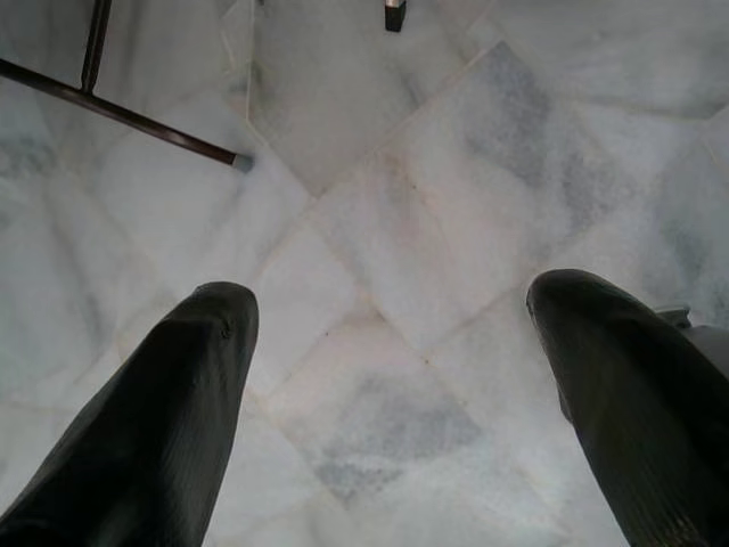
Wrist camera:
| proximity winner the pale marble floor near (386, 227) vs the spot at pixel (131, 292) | the pale marble floor near (386, 227) |
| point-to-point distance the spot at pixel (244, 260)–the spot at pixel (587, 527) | 59.8 cm |
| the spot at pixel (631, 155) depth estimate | 56.9 cm |
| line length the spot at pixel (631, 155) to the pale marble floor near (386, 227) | 31.8 cm |
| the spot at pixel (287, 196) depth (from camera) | 68.1 cm |
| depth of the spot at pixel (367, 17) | 63.7 cm |
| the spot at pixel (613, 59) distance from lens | 56.8 cm |
